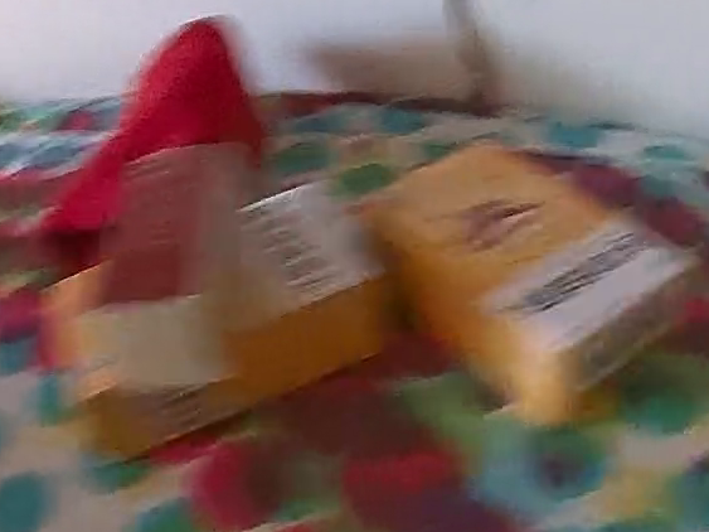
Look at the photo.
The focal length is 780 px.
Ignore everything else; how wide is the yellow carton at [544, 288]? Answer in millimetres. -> 59 mm
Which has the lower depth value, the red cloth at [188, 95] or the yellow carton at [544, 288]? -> The yellow carton
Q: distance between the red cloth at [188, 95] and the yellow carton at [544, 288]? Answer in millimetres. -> 140 mm
